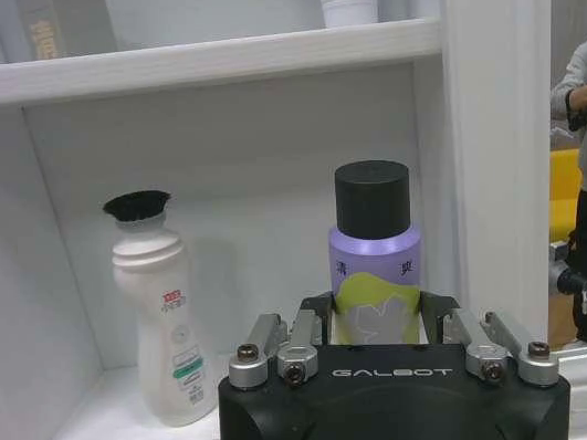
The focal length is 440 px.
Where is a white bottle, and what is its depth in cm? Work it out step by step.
Position in the image: (150, 262)
Endpoints: (133, 192), (188, 422)
Apparent size = √((188 - 133)² + (422 - 192)²) = 236 px
Real size ≈ 14.7 cm
Depth = focal length × real size / apparent size = 440 × 14.7 / 236 = 27.4 cm
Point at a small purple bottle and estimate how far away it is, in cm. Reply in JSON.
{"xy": [374, 242], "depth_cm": 18.4}
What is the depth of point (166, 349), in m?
0.27
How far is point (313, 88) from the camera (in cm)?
30.1
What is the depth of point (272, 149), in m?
0.31
